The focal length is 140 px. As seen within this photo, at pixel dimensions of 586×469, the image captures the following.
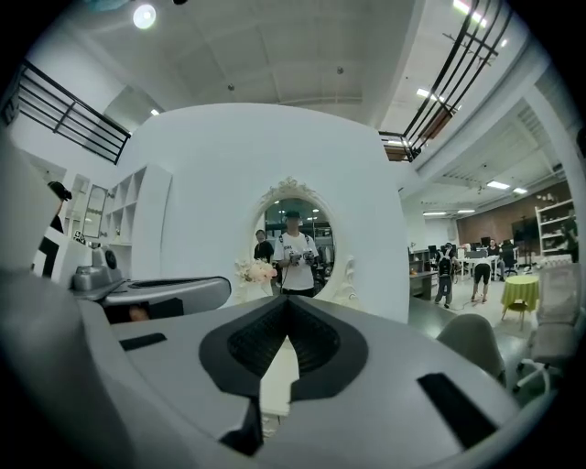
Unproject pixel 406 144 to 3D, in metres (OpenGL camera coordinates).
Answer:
(2.655, 1.981, -2.317)

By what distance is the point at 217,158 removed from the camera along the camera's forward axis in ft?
2.901

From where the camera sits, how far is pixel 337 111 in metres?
3.463

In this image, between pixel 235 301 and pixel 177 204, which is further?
pixel 177 204

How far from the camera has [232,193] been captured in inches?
31.61

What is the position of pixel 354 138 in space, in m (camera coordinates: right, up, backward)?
(0.418, 0.604, -0.767)

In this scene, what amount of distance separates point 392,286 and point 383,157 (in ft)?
2.556

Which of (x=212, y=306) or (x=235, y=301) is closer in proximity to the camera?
(x=212, y=306)

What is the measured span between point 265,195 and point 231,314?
71.3 centimetres

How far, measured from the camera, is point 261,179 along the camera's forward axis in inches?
30.48

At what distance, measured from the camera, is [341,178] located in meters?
0.723

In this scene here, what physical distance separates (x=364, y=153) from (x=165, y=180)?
1543 millimetres

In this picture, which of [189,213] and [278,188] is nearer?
[278,188]

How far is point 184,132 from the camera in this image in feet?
3.373

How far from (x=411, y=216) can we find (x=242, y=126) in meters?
4.354

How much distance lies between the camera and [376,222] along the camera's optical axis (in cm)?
67.1

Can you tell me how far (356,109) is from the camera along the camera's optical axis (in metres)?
3.246

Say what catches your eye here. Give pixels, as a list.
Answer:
- mirror (295,242)
